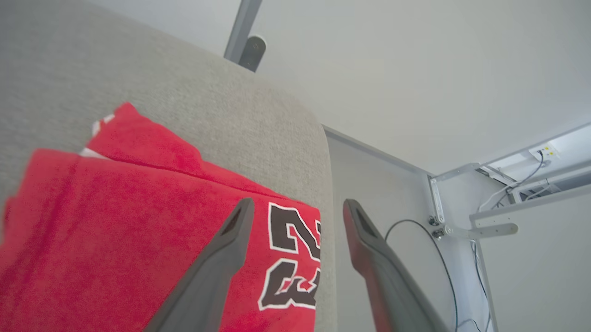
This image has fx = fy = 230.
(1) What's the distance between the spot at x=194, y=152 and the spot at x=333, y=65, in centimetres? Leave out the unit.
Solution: 51.8
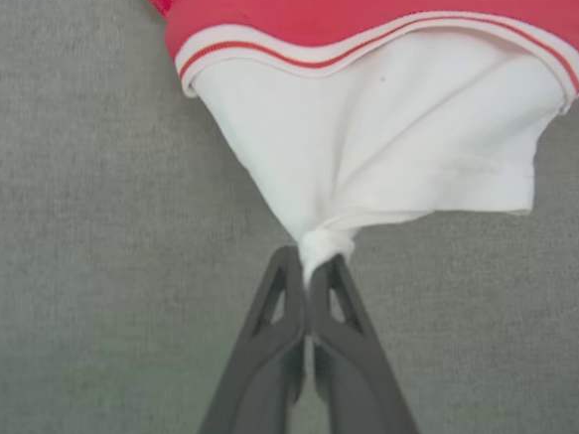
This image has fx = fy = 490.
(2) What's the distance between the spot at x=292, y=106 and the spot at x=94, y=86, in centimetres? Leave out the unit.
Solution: 10.8
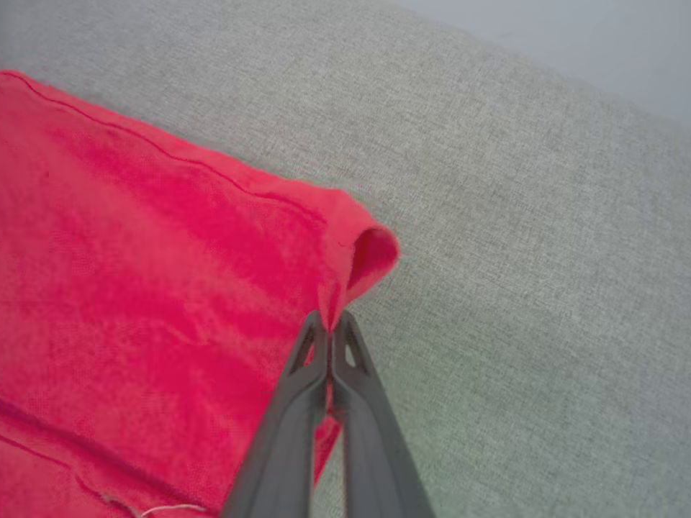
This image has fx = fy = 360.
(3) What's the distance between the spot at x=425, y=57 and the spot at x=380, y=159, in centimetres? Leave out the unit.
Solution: 8.2
